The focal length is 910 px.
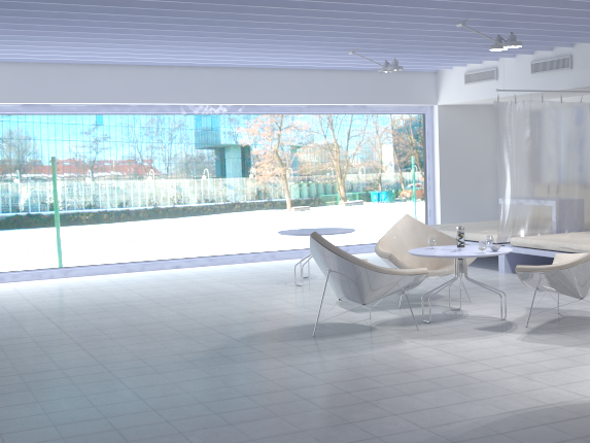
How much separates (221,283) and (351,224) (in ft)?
15.4

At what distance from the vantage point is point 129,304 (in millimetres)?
8561

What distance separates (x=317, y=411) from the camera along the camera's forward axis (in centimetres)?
465

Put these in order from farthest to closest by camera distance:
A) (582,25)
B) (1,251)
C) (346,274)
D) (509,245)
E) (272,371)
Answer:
(1,251)
(509,245)
(582,25)
(346,274)
(272,371)

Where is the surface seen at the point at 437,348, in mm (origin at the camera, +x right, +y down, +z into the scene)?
(946, 846, 6032)

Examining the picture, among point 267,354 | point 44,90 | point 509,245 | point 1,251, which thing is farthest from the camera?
point 1,251

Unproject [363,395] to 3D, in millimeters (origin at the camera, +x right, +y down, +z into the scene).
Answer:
(374, 937, 4933)

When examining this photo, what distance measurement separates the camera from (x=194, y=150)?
1306cm

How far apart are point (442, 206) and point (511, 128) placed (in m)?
3.14

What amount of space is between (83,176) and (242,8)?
5820 millimetres

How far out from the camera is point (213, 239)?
13.2 metres

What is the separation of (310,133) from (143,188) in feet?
8.69

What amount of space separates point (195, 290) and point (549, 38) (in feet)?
14.8

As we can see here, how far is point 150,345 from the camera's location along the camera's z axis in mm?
6564

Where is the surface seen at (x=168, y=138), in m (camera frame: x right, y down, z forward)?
(-1.76, -1.16, 12.91)

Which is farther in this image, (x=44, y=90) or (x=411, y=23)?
(x=44, y=90)

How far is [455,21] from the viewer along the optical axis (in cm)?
808

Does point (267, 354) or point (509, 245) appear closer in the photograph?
point (267, 354)

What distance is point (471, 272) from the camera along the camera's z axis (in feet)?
32.5

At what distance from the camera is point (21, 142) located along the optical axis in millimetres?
12143

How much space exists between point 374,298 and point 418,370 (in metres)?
1.23

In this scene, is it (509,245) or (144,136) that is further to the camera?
(144,136)

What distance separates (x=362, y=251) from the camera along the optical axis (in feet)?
40.6
